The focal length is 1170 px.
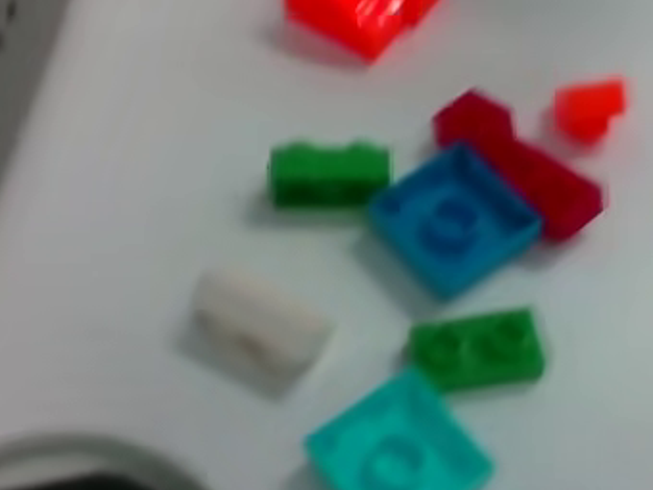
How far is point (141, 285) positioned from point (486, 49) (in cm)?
12.0

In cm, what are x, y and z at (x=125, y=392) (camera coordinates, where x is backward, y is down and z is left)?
(-28.4, 3.6, 4.8)

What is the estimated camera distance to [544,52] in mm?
335

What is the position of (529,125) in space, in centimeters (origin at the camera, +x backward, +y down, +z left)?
(-32.2, -3.3, -5.6)

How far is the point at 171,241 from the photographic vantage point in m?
0.306

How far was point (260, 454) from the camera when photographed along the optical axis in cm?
27.4

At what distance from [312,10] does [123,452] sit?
14.7 cm

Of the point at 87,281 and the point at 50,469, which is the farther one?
the point at 87,281

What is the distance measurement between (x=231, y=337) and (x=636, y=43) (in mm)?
145

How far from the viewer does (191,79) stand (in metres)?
0.334

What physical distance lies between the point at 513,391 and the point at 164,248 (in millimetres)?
97

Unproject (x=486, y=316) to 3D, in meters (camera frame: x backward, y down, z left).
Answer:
(-0.279, 0.017, -0.039)

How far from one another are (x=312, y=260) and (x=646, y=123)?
0.101 metres

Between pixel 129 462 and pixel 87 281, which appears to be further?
pixel 87 281

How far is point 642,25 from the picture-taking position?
33.9 cm

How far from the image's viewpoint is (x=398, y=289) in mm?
296

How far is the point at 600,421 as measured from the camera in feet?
0.903

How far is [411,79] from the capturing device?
0.332m

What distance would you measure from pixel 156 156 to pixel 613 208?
12.3cm

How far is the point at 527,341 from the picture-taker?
0.275 metres

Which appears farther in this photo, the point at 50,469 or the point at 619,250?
the point at 619,250
